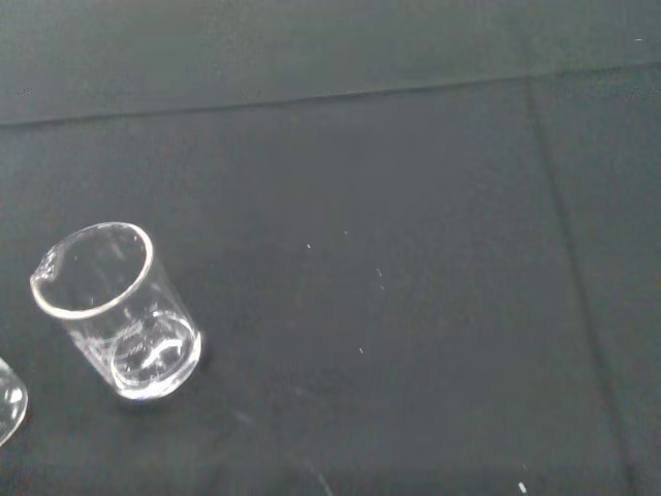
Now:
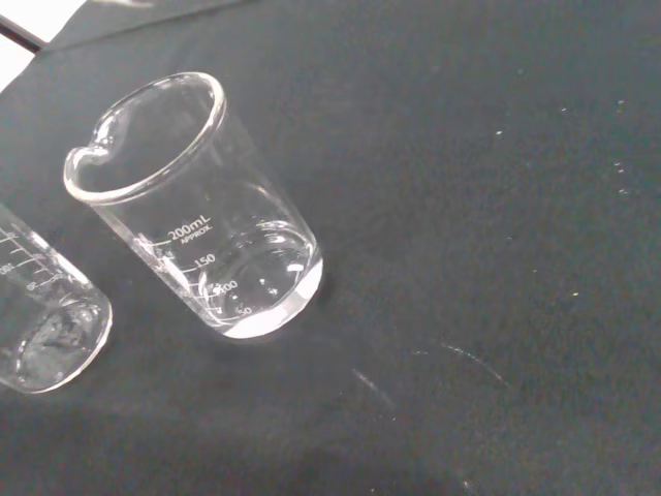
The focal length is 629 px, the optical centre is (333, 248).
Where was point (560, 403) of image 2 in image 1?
[359, 415]
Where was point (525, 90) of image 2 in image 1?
[323, 216]
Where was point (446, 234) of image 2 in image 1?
[284, 316]
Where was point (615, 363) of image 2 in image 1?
[386, 389]
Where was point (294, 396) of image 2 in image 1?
[194, 434]
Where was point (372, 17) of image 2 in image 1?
[206, 146]
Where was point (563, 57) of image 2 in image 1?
[345, 194]
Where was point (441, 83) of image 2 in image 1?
[267, 206]
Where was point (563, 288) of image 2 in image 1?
[356, 348]
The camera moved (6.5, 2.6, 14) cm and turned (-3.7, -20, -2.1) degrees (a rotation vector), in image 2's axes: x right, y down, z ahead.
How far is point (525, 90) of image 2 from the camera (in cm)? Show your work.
Same point in image 1: (323, 216)
Lens distortion: small
With the camera's turn undone = (323, 216) rotated by (3.7, 20, 2.1) degrees = (553, 175)
Parallax in y = 175 − 90 = 85 px
Pixels from centre = 175 − 248 = -73 px
Depth = (focal length × move down − pixels from centre × move ahead) / parallax = (629 × 2.6 − (-73) × 14) / 85 = (1635.4 − (-1022)) / 85 = 2657.4 / 85 = 31.3 cm
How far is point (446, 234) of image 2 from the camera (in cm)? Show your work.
Same point in image 1: (284, 316)
Lens distortion: small
With the camera's turn undone = (284, 316) rotated by (3.7, 20, 2.1) degrees = (506, 279)
Parallax in x = 506 − 446 = 60 px
Pixels from centre = 506 − 333 = 173 px
Depth = (focal length × move right − pixels from centre × move ahead) / parallax = (629 × 6.5 − 173 × 14) / 60 = (4088.5 − 2422) / 60 = 1666.5 / 60 = 27.8 cm
